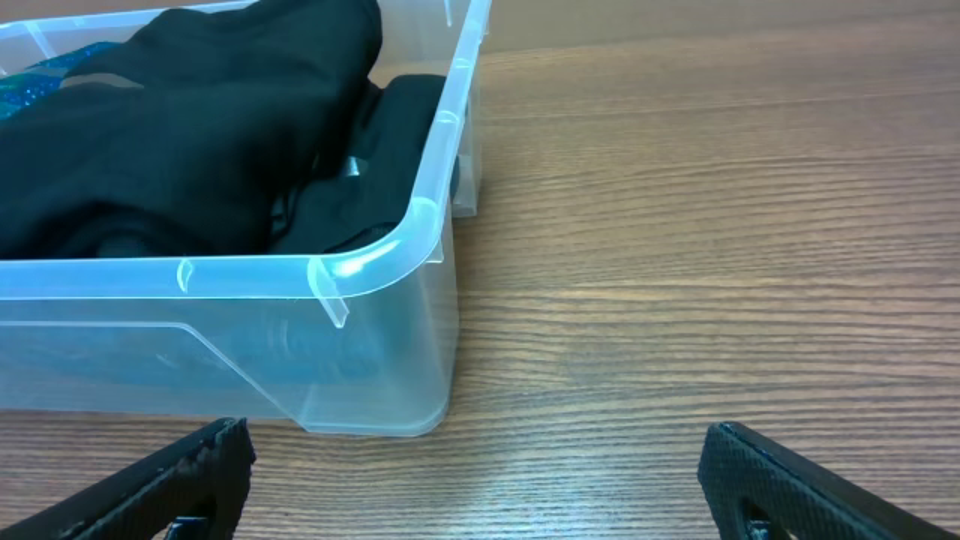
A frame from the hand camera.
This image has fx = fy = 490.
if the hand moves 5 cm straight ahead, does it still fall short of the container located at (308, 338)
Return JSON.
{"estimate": true}
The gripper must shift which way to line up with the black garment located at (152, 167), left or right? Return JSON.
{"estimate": "left"}
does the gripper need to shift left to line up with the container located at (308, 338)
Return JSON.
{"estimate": true}
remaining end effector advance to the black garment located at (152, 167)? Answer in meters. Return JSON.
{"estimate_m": 0.114}
